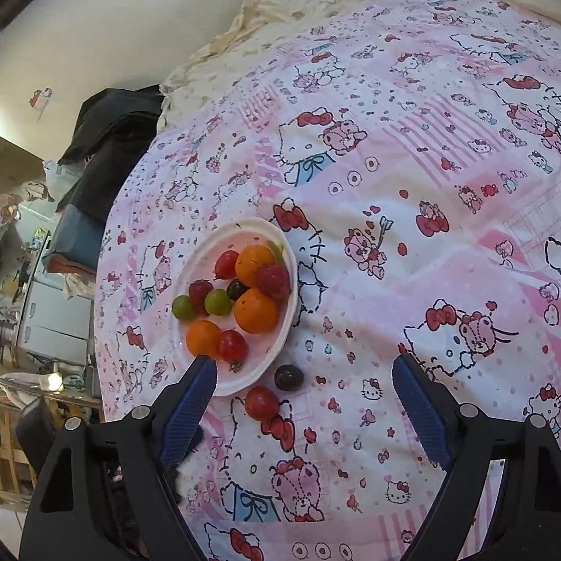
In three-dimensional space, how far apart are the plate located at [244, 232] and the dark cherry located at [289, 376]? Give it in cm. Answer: Best guess: 17 cm.
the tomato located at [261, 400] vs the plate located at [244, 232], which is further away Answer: the plate
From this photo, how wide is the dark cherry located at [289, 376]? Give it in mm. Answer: Somewhere near 26 mm.
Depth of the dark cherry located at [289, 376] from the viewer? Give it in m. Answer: I'd say 0.22 m.
